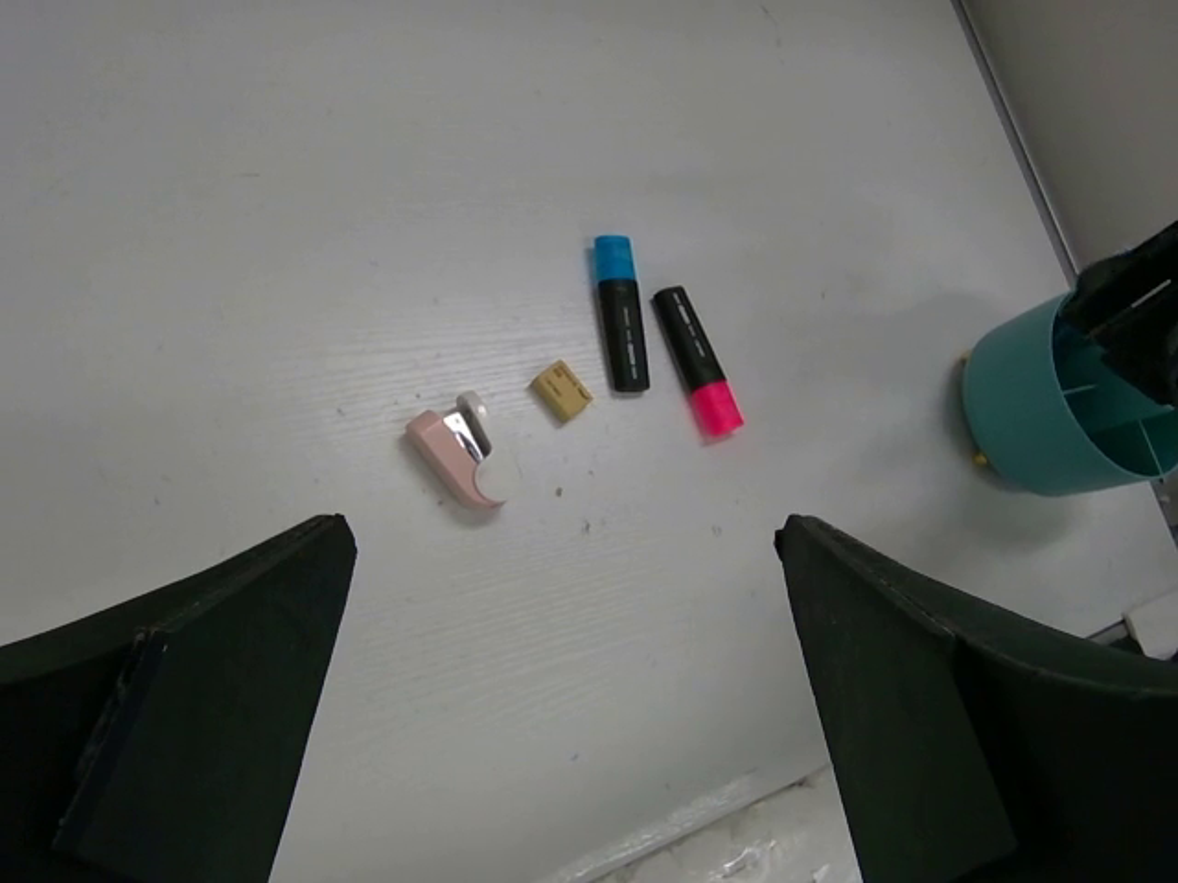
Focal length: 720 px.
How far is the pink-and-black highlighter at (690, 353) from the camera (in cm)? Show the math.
Actual size: about 10.7 cm
Opposite edges: (663, 289), (726, 436)
Size in the image = sqrt((726 - 663)^2 + (436 - 289)^2) = 160 px
Distance from the camera = focal length * actual size / size in the image = 720 * 10.7 / 160 = 48.1 cm
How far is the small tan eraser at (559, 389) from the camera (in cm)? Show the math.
Actual size: about 3.4 cm
Opposite edges: (542, 370), (579, 413)
Size in the image = sqrt((579 - 542)^2 + (413 - 370)^2) = 57 px
Distance from the camera = focal length * actual size / size in the image = 720 * 3.4 / 57 = 42.9 cm
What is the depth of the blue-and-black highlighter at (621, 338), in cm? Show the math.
Actual size: about 10.6 cm
Opposite edges: (610, 236), (628, 394)
Size in the image = sqrt((628 - 610)^2 + (394 - 236)^2) = 159 px
Distance from the camera = focal length * actual size / size in the image = 720 * 10.6 / 159 = 48.0 cm
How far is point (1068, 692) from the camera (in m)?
0.061
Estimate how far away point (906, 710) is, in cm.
9.3
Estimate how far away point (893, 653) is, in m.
0.097
